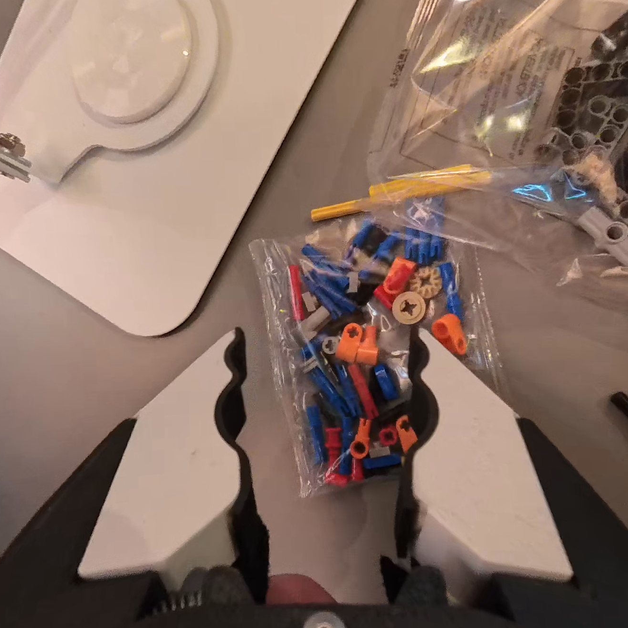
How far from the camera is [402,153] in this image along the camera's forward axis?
0.551 ft

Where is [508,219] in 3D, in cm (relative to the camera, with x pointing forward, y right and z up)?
(15.2, 7.6, 3.5)

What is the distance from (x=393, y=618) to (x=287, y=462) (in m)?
0.121

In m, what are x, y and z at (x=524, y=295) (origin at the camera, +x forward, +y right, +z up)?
(0.146, 0.081, 0.006)

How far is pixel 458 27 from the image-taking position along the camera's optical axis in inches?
6.67

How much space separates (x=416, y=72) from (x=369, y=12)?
3.5 cm

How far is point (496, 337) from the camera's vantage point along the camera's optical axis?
0.146 metres

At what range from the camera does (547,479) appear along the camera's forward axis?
0.069 meters

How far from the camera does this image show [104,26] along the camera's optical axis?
0.206m

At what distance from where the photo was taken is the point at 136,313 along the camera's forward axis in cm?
18.9

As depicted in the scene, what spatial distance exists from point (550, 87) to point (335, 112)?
0.272 feet

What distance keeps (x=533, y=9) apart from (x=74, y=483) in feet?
0.708

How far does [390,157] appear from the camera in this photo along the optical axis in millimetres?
169

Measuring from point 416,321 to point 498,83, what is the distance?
0.097 m

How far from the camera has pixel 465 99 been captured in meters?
0.164

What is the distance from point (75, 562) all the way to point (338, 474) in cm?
10.3

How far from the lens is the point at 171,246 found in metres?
0.189

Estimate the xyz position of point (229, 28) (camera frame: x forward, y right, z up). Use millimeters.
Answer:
(196, -37, 125)
